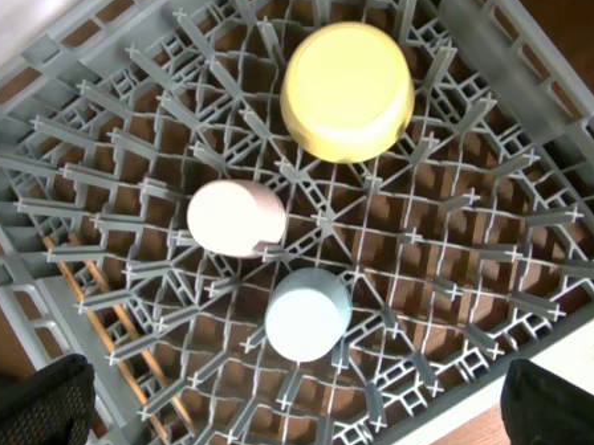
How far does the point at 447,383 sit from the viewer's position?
411 millimetres

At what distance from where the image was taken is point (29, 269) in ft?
1.379

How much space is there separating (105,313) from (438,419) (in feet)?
1.130

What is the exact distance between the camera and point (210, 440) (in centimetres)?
43.4

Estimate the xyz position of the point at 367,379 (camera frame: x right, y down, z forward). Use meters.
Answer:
(0.068, 0.151, 0.415)

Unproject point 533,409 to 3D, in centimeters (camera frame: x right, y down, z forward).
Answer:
(4.6, 3.6, 8.3)

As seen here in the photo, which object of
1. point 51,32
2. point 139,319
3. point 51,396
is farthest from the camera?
point 139,319

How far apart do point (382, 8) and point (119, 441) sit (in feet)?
1.576

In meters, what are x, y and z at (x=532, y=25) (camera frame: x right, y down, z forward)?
(0.178, -0.149, 0.323)

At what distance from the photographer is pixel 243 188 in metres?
0.340

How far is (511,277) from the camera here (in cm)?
41.0

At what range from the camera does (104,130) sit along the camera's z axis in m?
0.463

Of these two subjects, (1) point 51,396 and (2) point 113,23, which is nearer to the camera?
(1) point 51,396

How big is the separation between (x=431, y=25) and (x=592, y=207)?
8.96 inches

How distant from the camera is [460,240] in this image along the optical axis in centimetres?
41.7

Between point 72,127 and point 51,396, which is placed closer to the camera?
point 51,396

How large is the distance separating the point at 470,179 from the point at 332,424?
270mm

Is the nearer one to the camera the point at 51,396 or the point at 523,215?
the point at 51,396

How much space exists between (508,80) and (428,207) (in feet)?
0.435

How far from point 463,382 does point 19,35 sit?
1.927 ft

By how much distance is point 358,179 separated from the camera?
423mm

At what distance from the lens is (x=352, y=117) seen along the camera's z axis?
343 millimetres

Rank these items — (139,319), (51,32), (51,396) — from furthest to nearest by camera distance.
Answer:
(139,319), (51,32), (51,396)
